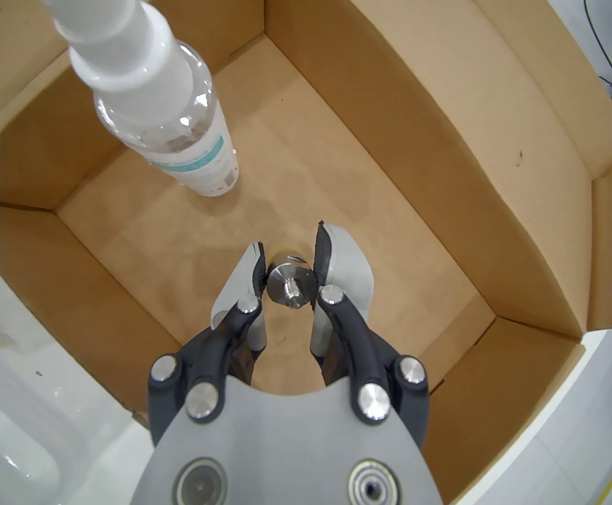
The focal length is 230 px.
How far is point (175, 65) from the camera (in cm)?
6.0
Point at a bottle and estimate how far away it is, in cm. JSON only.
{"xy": [162, 119], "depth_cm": 6.9}
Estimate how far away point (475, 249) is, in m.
0.164
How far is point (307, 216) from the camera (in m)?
0.172
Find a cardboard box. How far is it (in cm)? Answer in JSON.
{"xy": [430, 168], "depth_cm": 14.5}
